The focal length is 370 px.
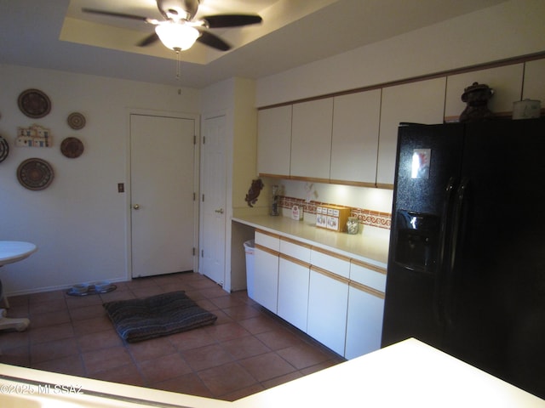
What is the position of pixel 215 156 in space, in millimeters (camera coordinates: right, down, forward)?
(-703, -578, 4543)

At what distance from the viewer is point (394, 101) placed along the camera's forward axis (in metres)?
2.65

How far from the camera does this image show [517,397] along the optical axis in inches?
40.9

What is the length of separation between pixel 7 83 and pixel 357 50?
347cm

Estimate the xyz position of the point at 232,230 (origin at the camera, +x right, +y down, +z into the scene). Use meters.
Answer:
(-0.46, 0.30, 4.21)

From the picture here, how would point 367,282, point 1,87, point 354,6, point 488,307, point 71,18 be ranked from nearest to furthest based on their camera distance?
1. point 488,307
2. point 354,6
3. point 367,282
4. point 71,18
5. point 1,87

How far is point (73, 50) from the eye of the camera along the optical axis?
3.28m

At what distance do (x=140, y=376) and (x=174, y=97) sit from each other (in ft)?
10.8

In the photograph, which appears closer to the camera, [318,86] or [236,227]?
[318,86]

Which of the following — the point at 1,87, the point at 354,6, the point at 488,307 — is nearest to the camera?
the point at 488,307

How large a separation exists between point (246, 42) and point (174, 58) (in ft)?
3.06

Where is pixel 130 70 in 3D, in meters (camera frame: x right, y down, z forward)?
(-1.52, -1.43, 3.97)

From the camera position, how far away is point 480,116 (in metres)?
2.02

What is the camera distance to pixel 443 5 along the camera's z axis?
204 cm

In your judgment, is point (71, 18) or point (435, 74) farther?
point (71, 18)

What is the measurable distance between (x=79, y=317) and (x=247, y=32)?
297cm

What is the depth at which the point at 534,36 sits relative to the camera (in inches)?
73.0

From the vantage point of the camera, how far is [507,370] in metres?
1.63

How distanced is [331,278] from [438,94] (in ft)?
4.84

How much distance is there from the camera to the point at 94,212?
4324 mm

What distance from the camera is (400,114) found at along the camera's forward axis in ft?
8.56

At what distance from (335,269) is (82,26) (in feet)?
9.38

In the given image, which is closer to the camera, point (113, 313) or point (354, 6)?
point (354, 6)
